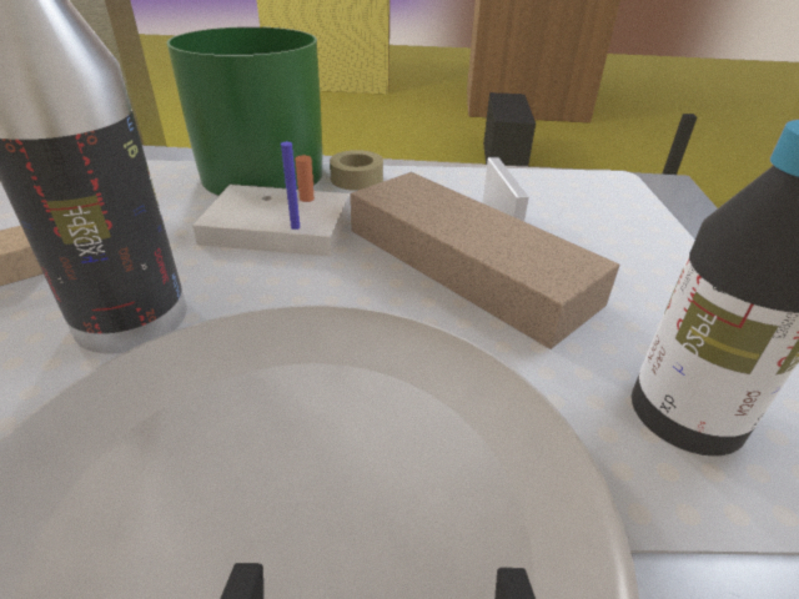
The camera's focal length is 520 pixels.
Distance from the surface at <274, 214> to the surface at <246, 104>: 90 mm
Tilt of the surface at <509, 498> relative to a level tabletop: 1 deg
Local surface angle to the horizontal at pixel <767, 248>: 63 deg
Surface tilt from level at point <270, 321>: 32 deg
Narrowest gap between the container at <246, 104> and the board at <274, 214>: 5 mm
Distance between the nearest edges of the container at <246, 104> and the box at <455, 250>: 85 mm
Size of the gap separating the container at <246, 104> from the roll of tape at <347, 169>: 8 mm
